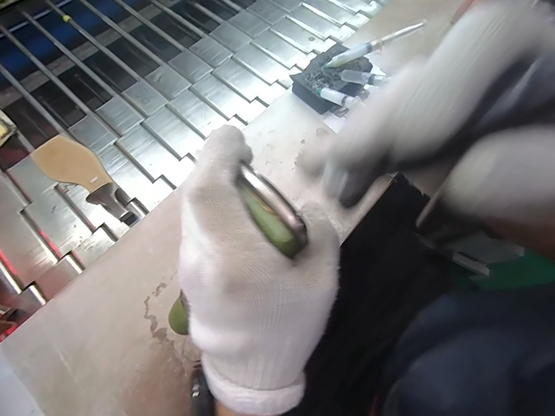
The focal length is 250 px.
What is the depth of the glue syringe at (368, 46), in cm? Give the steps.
Edges: (323, 67), (426, 22)
Actual span ≈ 19.1 cm
Span in pixels = √((426 - 323)² + (67 - 22)²) = 112 px
Depth = focal length · actual span / span in pixels = 250 · 19.1 / 112 = 42.6 cm
